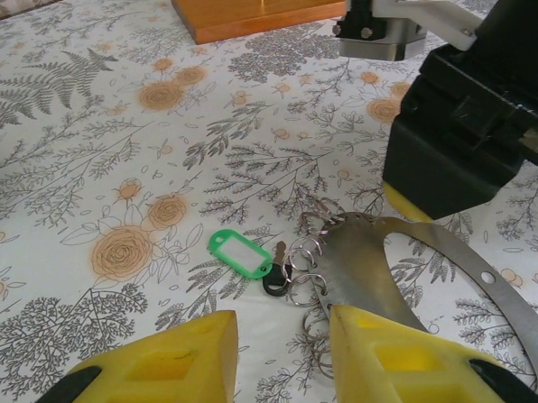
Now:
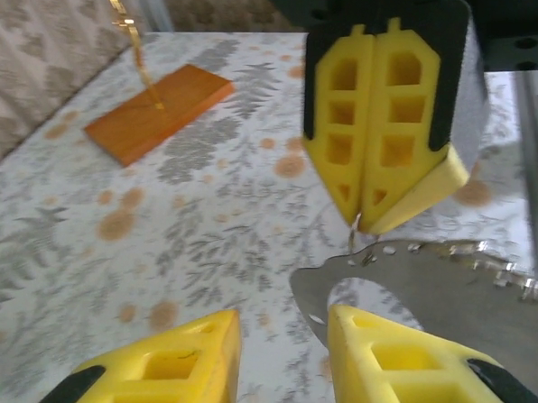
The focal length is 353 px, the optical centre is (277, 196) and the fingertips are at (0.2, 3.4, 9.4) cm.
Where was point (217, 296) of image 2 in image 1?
[239, 216]
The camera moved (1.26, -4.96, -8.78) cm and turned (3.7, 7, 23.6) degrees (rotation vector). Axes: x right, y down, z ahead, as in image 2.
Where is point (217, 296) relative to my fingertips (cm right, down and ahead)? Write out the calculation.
Same point in image 1: (239, 216)
Lens distortion: small
With the camera's turn undone = (239, 216) rotated by (-3.7, -7, -23.6) degrees = (212, 262)
Disparity in y = 262 - 296 = -34 px
Pixels from centre = 262 - 196 = 66 px
Depth = (focal length * move down - pixels from centre * move ahead) / disparity = (353 * (-4.96) - 66 * (-8.78)) / (-34) = (-1750.88 - (-579.48)) / (-34) = -1171.4 / (-34) = 34.5 cm
Right of the camera = (x - centre x) * depth / focal length = (217 - 277) * 34.5 / 353 = -5.9 cm
Down from the camera = (y - centre y) * depth / focal length = (296 - 196) * 34.5 / 353 = 9.8 cm
From the fingertips = (right, down, depth) - fingertips = (-5.9, 9.8, 34.5) - (0.2, 3.4, 9.4) = (-6.1, 6.4, 25.1) cm
Would the fingertips close on that exact spot? no
